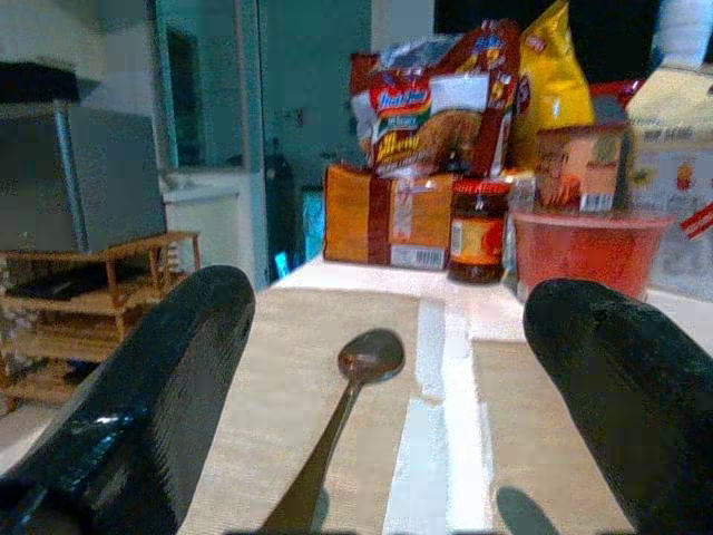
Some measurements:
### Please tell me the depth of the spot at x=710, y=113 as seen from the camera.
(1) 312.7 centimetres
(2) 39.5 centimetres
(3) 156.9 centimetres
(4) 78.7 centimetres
(2) 39.5 centimetres

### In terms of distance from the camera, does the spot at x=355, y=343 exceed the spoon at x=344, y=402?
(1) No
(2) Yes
(2) Yes

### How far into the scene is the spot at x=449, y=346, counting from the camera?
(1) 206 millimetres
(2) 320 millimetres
(2) 320 millimetres

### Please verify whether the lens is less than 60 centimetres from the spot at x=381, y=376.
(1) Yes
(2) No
(1) Yes

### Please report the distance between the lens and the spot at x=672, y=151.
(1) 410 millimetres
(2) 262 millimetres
(1) 410 millimetres

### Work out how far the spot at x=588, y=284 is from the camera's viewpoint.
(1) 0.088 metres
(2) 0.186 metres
(1) 0.088 metres

